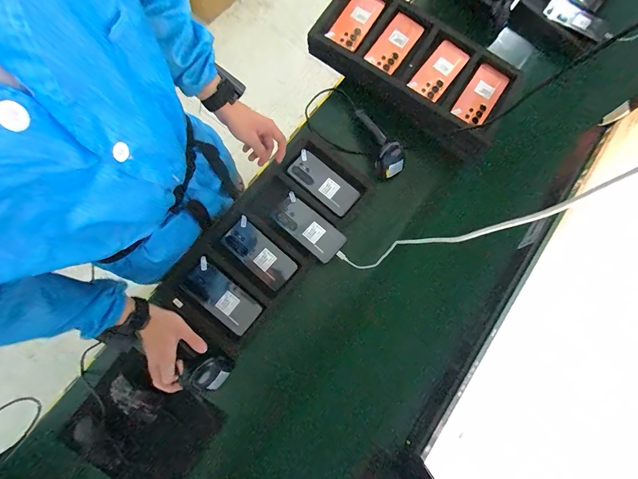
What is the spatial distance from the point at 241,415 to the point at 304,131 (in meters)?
0.647

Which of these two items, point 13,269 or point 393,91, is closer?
point 13,269

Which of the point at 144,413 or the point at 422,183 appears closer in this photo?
the point at 144,413

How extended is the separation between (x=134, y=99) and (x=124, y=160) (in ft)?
0.209

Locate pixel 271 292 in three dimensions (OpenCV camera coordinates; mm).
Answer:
(-104, 114, 654)

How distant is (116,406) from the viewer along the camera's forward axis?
0.569 metres

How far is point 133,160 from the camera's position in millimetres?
331

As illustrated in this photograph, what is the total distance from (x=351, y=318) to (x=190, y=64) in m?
0.523

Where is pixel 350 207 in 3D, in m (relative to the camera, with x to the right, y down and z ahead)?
(0.073, -0.075, 0.700)

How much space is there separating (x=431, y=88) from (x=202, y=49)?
520 millimetres

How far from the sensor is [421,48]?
74.0 centimetres

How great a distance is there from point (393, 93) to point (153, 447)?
0.895 m

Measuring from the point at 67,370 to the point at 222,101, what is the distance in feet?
4.838

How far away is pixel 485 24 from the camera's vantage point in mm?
858

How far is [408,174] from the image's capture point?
2.369 ft

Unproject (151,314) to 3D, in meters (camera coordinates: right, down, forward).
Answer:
(-0.292, 0.131, 0.524)

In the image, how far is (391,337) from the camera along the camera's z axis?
1.969 ft

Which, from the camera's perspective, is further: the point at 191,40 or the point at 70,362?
the point at 70,362

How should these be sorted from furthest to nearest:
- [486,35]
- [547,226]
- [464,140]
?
[486,35]
[464,140]
[547,226]

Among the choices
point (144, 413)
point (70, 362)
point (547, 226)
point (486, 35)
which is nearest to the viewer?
point (547, 226)

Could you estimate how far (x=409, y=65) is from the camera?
2.364 ft

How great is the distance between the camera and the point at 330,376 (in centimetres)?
60.3

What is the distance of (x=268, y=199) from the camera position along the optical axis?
0.688 metres
